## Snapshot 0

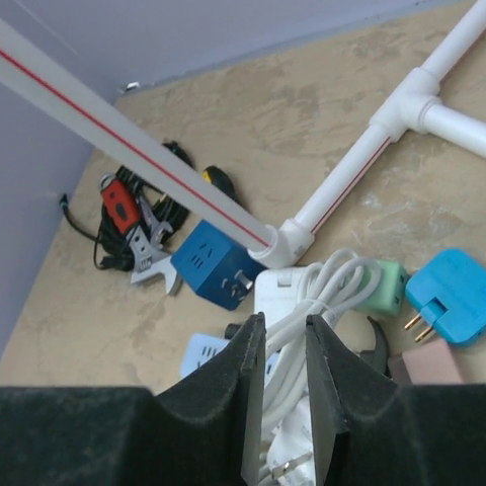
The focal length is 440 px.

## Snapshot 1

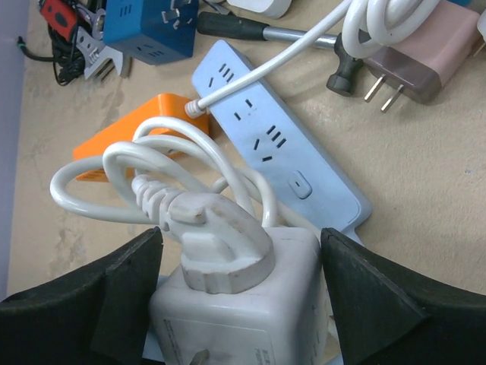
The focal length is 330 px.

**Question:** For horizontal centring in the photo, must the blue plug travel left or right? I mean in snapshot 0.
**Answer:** left

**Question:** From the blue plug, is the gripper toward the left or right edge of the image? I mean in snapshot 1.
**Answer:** right

